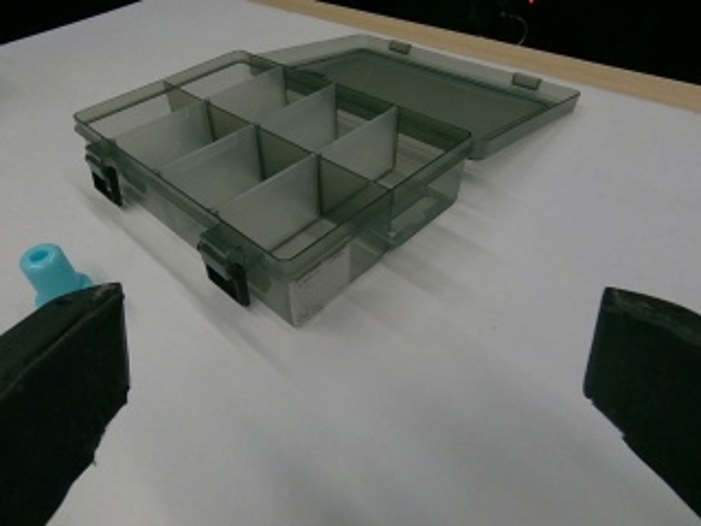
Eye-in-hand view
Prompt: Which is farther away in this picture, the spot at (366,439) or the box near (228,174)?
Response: box near (228,174)

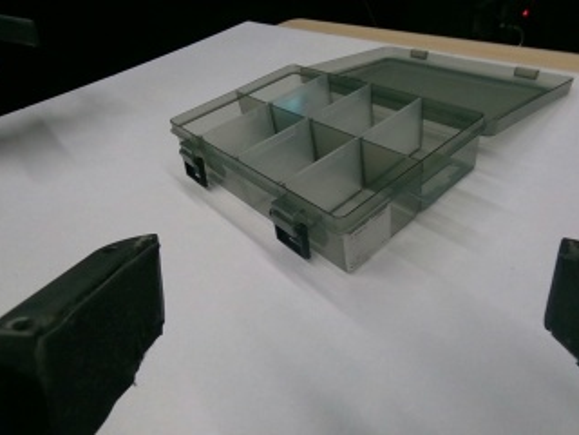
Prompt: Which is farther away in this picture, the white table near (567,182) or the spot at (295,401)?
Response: white table near (567,182)

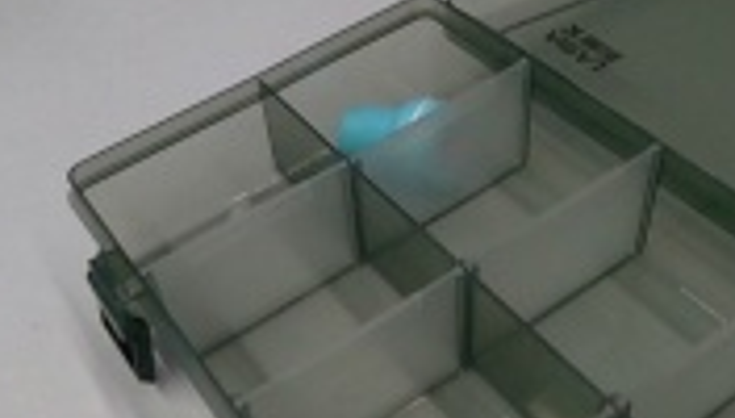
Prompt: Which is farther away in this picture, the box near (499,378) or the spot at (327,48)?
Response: spot at (327,48)

